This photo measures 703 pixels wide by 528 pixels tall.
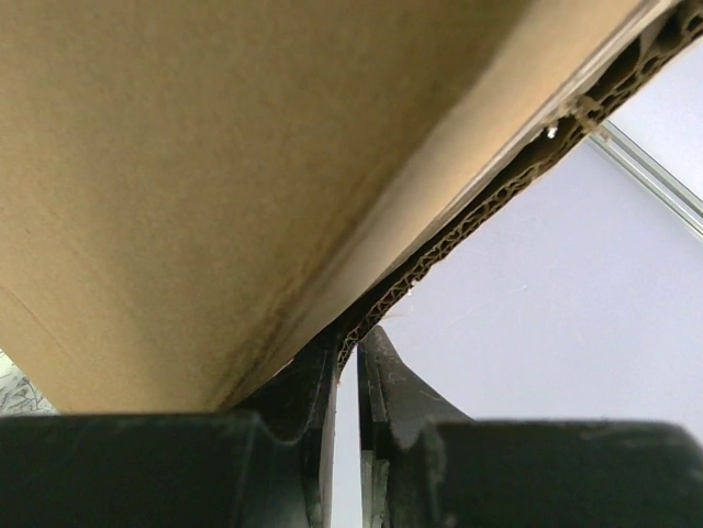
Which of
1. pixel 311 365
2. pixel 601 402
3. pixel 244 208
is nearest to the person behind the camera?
pixel 244 208

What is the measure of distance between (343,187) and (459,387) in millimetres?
693

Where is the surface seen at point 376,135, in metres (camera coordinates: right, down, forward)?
(0.003, -0.018, 0.065)

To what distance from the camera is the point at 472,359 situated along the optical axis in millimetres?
714

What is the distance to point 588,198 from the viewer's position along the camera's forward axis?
72.1 cm

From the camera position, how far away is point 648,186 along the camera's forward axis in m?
0.722

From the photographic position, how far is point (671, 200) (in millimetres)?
719

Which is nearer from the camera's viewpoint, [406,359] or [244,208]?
[244,208]

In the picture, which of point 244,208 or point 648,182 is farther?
point 648,182

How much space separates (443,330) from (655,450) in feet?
2.290

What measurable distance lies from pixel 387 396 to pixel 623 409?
2.554ft

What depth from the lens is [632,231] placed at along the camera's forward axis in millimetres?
721

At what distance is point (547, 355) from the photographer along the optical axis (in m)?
0.714

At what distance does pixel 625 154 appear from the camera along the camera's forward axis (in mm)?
717

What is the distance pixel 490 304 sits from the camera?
0.716 meters

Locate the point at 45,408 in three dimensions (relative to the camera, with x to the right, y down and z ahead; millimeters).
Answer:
(-244, 115, 376)

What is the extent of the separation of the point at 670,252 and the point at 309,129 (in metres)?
0.825
